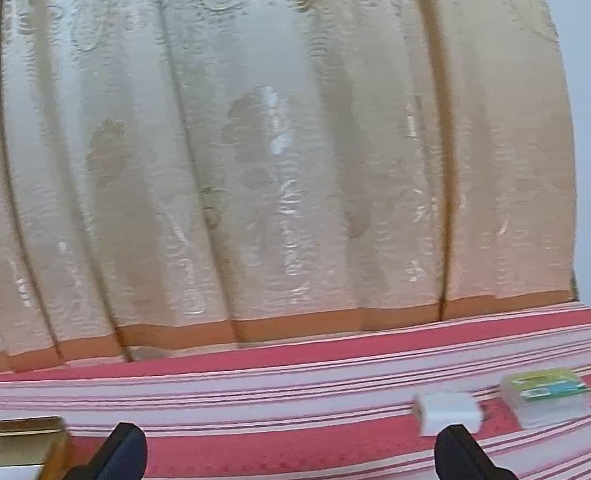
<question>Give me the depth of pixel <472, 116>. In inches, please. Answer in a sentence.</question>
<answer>Pixel <472, 116> is at a depth of 16.3 in.</answer>
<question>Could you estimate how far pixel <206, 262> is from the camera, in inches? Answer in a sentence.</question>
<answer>The depth of pixel <206, 262> is 17.0 in.</answer>
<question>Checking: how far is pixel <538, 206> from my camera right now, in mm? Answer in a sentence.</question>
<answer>The z-distance from the camera to pixel <538, 206> is 454 mm.</answer>
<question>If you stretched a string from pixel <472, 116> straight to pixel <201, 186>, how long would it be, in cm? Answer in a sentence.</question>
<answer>As the crow flies, pixel <472, 116> to pixel <201, 186> is 33.2 cm.</answer>
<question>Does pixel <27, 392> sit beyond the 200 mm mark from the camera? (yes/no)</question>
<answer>yes</answer>
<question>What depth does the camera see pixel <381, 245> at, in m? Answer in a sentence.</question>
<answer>Along the camera's viewing axis, pixel <381, 245> is 0.460 m out.</answer>
